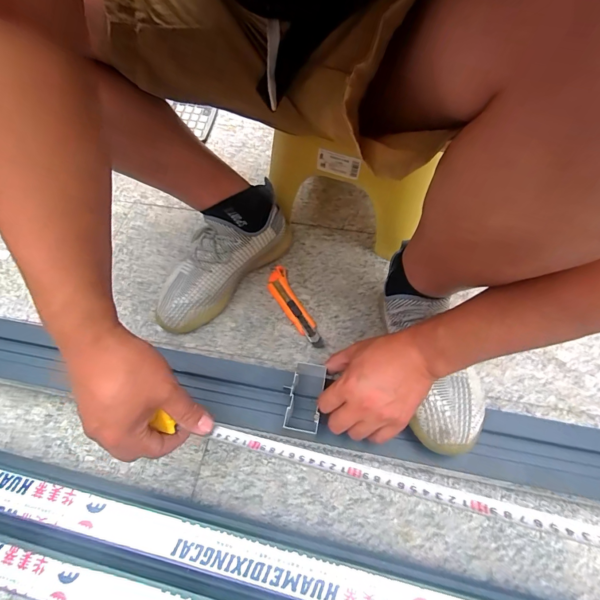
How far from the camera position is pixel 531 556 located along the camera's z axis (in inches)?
16.79

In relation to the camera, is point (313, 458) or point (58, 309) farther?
point (313, 458)

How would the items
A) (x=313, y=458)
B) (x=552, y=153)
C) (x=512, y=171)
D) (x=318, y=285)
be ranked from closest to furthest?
(x=552, y=153)
(x=512, y=171)
(x=313, y=458)
(x=318, y=285)

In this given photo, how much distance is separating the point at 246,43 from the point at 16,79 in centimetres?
24.1

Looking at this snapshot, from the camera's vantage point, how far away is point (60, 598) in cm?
34.4

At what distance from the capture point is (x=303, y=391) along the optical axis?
1.564 feet

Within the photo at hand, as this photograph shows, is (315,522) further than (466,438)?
Yes

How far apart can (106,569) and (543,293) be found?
0.495m

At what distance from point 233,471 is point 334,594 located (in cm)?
19.3

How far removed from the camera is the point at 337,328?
0.585m

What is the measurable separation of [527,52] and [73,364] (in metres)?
0.352

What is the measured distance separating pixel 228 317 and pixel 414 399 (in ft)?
1.103

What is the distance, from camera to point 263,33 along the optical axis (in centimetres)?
36.5

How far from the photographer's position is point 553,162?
164mm

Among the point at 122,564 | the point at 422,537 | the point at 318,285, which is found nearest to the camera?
the point at 122,564

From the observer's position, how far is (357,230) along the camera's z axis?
27.29 inches

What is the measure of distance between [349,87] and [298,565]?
1.433 ft

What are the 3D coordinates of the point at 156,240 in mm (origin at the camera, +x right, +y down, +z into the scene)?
(-283, -117, 680)

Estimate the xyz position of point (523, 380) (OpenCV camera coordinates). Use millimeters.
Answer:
(346, 125, 535)

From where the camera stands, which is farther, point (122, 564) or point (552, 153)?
point (122, 564)

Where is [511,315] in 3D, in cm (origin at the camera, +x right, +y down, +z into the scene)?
(18.9, 1.4, 30.9)

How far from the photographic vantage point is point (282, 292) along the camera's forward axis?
60.7cm

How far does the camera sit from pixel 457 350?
360 millimetres
